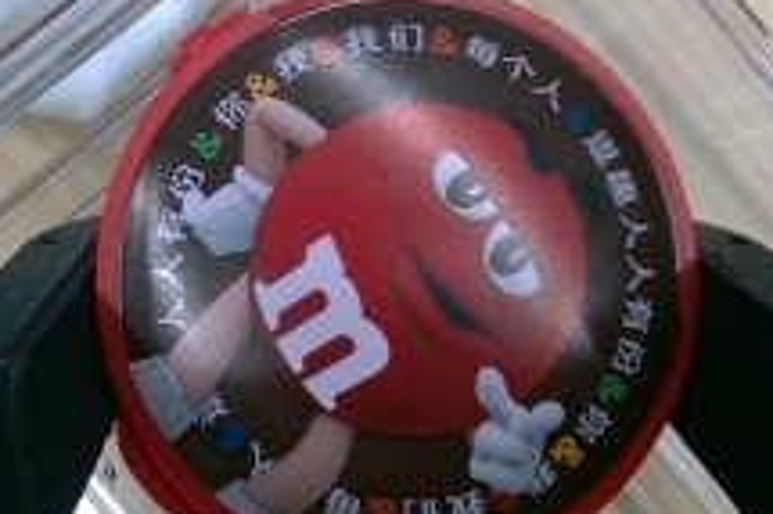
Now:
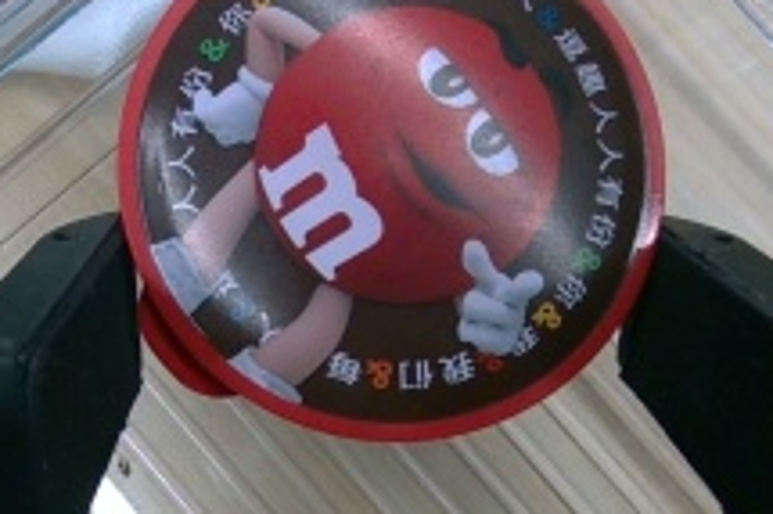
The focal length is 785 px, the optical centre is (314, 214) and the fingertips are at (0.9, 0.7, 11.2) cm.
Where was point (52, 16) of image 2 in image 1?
[46, 75]
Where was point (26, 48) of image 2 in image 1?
[21, 106]
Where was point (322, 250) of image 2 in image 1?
[321, 376]
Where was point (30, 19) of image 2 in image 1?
[24, 79]
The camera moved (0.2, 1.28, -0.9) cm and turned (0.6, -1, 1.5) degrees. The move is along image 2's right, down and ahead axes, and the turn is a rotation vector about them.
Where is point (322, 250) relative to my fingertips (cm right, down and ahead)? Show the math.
Same point in image 1: (321, 376)
Lens distortion: small
Corrected for the turn = (321, 376) rotated by (-0.6, 1, -1.5) degrees = (339, 384)
Shift in y = 384 - 250 = 134 px
Pixels from centre = 384 - 214 = 170 px
Depth = (focal length · move down - pixels from centre · move ahead) / shift = (785 · 1.28 - 170 · (-0.9)) / 134 = (1004.8 - (-153)) / 134 = 1157.8 / 134 = 8.6 cm
Right of the camera = (x - centre x) · depth / focal length = (322 - 314) · 8.6 / 785 = 0.1 cm
Down from the camera = (y - centre y) · depth / focal length = (250 - 214) · 8.6 / 785 = 0.4 cm
From the fingertips = (right, down, depth) - fingertips = (0.1, 0.4, 8.6) - (0.9, 0.7, 11.2) = (-0.8, -0.3, -2.6) cm
Would closing now pinch that exact spot? maybe
